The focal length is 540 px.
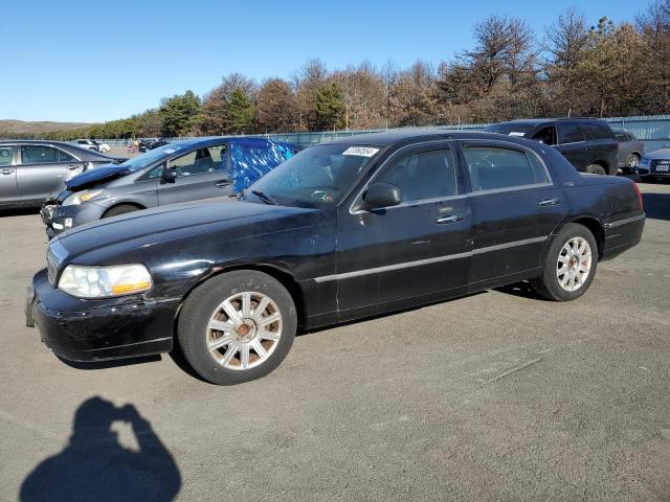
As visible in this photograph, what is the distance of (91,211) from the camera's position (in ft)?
24.4

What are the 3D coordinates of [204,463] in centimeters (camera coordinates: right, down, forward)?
(-66, 107, 274)

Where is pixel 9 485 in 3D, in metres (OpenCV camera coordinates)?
(-1.55, 1.12, 2.59)

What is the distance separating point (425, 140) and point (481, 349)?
1.72 meters

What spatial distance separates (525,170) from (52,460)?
4.23 metres

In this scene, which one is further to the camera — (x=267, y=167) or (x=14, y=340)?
(x=267, y=167)

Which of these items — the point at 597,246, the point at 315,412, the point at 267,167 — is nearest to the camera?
the point at 315,412

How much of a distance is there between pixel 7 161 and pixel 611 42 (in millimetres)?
38857

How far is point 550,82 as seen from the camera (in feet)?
132

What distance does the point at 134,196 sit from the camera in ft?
25.2

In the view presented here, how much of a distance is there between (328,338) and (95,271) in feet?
6.17

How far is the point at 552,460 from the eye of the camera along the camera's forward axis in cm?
269

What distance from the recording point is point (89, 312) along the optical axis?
3.23 m

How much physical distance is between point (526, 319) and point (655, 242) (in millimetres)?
4250

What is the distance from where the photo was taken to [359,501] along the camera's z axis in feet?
7.94

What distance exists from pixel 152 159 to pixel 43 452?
19.5 feet

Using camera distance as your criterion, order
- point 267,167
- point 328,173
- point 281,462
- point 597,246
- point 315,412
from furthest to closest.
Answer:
point 267,167 > point 597,246 > point 328,173 > point 315,412 > point 281,462

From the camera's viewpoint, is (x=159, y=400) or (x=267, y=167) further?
(x=267, y=167)

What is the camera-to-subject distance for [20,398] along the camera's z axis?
3.49 meters

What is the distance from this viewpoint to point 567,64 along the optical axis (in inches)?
1649

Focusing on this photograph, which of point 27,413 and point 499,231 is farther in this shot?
point 499,231

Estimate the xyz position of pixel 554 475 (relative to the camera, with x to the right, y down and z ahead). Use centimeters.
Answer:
(104, 106, 257)

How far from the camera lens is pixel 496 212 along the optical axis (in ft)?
15.0
